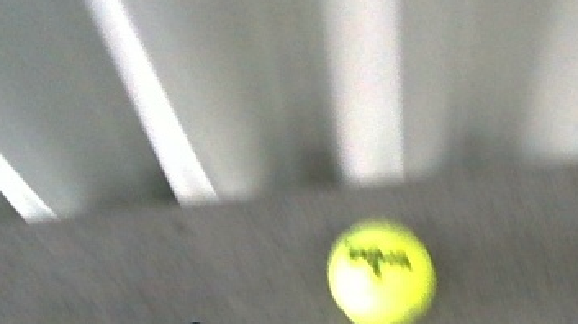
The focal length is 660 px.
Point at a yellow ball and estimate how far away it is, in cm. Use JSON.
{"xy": [379, 272], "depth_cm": 42.4}
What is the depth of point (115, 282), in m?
0.506
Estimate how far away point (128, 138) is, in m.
0.476
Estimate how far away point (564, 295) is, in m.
0.471
